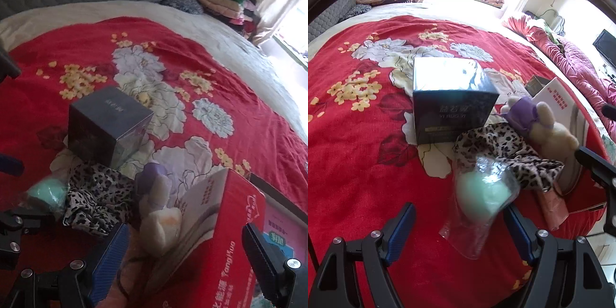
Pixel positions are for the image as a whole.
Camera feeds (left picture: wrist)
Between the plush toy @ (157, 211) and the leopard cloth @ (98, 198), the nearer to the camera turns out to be the plush toy.
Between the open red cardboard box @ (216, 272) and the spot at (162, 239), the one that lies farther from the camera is the spot at (162, 239).
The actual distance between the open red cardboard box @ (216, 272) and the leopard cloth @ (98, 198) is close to 136mm.
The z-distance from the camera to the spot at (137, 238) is 177mm.
